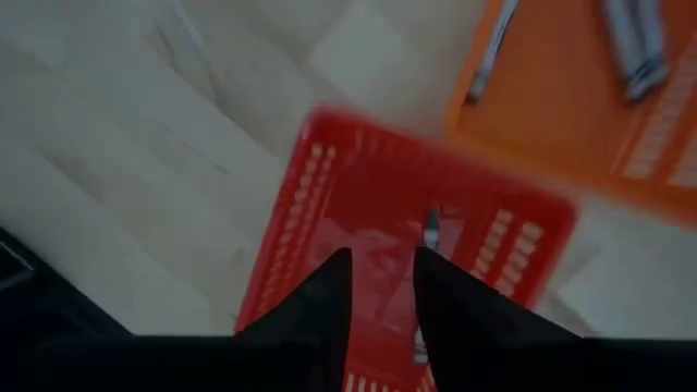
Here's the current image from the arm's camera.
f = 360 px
### Am I, at my fingertips, closer than 0.061 m to the crayon at 431,227?
no

